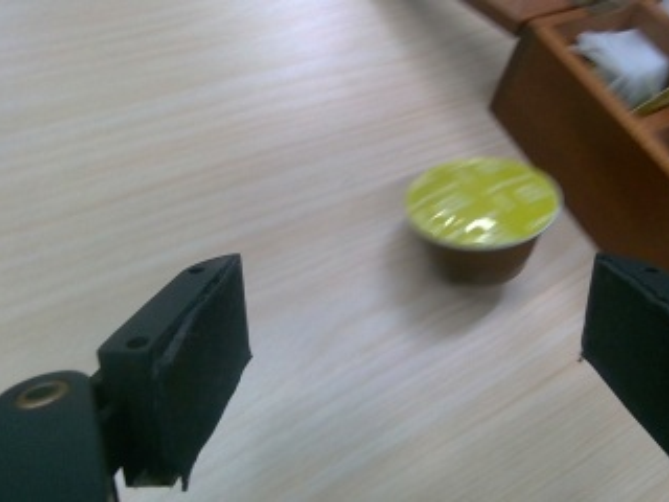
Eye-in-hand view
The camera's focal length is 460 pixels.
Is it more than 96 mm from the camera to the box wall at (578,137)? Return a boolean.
true
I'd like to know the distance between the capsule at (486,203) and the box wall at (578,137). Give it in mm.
60 mm
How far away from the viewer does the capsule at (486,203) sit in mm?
154 mm
